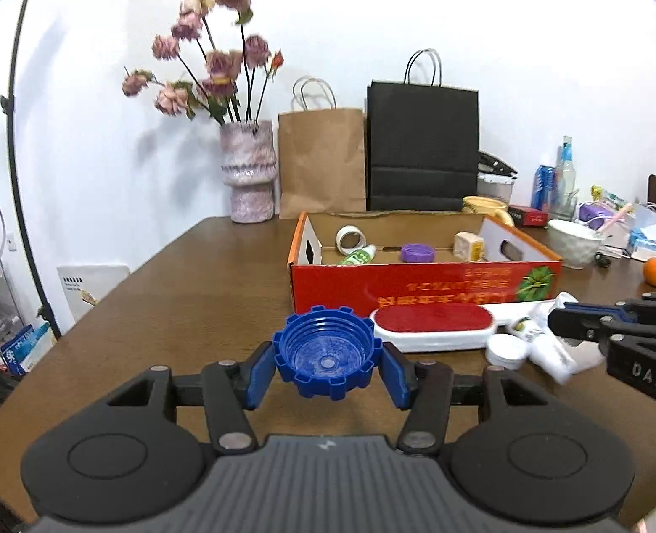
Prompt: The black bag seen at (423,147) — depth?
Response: 63.7 cm

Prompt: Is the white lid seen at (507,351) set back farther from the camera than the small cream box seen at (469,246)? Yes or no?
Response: No

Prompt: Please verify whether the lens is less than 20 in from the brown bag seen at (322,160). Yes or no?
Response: No

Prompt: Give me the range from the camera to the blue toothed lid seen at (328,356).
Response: 15.0 cm

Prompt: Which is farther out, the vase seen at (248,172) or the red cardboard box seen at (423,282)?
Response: The vase

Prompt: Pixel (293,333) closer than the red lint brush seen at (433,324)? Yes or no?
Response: Yes

